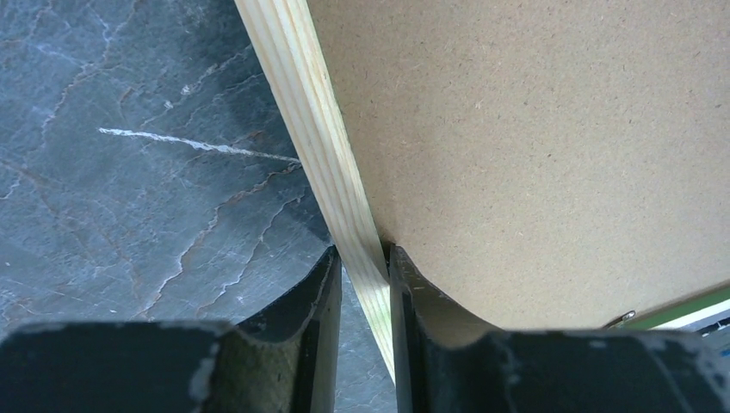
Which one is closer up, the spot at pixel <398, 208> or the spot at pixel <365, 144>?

the spot at pixel <365, 144>

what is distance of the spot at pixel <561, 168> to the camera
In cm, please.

~15.8 centimetres

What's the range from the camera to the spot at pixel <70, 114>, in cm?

~10.3 centimetres

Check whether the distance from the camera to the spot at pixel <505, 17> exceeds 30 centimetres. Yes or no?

no

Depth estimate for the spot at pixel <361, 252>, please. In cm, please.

~14.7 centimetres

